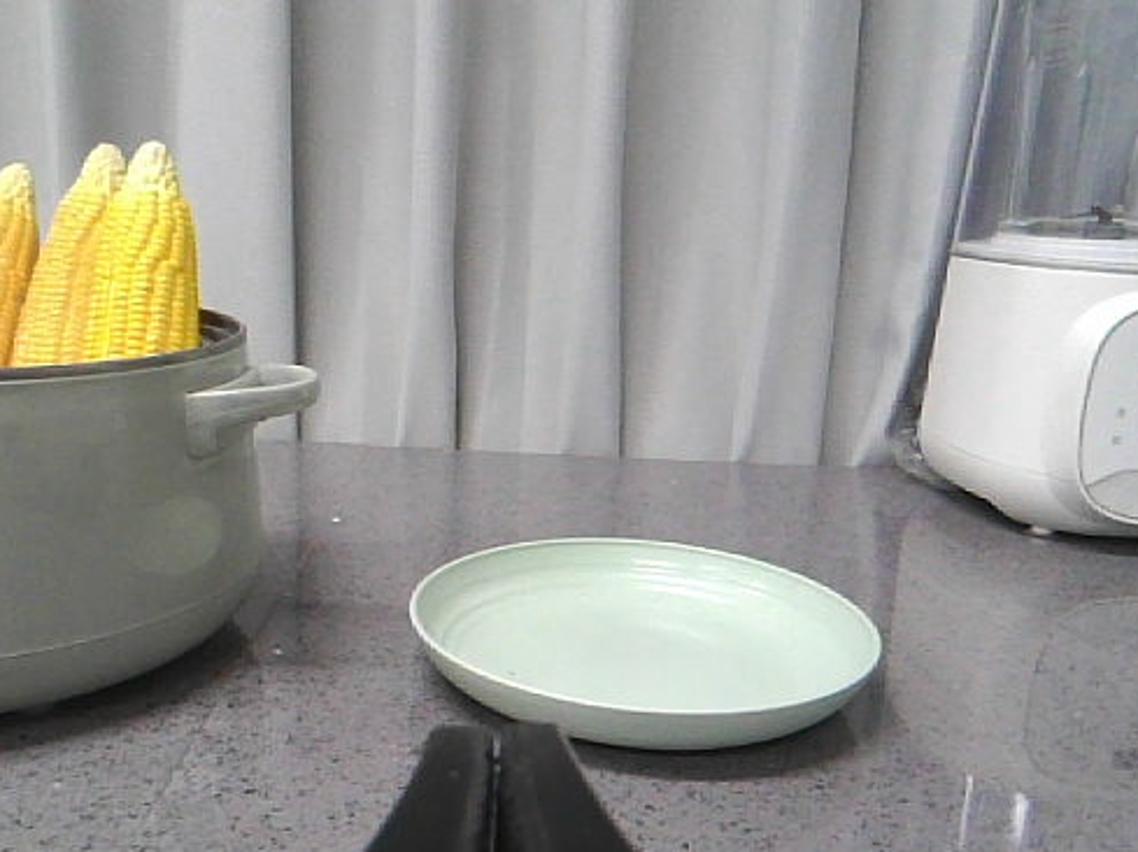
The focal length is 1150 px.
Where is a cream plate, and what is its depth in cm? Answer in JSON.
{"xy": [622, 641], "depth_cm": 52.1}
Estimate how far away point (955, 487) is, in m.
0.836
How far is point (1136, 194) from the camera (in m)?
0.739
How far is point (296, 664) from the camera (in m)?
0.499
